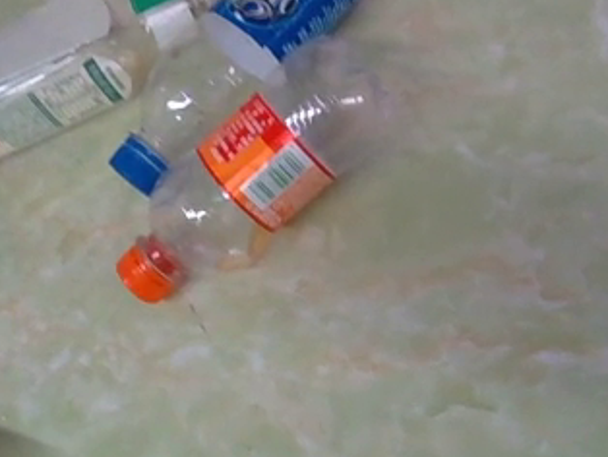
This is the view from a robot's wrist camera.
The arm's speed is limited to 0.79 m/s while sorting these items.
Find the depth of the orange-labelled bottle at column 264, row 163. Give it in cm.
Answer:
About 34.2 cm from the camera.
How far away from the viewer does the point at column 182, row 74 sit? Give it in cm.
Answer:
Close to 40.2 cm.
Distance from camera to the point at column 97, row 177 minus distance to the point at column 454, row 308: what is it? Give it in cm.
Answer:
by 9.1 cm
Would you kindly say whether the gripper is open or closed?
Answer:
The gripper isn't clearly visible.
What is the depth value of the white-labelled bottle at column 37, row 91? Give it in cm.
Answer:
41.5 cm.
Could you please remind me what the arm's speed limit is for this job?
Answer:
The arm's speed limit is 0.79 m/s.
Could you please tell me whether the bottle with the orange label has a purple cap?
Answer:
No, its cap is orange.
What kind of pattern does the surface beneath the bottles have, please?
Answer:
A marbled pattern.
